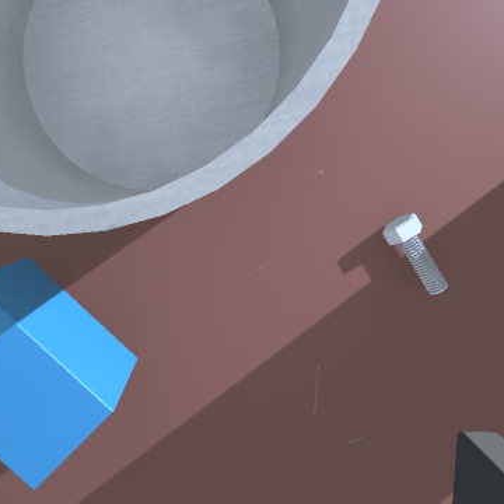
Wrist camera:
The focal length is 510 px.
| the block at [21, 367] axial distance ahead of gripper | 3.0cm. |
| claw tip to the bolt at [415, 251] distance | 9.1cm. |
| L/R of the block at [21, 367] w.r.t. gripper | Left. |
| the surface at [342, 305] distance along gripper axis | 6.7cm. |
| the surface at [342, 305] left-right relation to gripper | Right. |
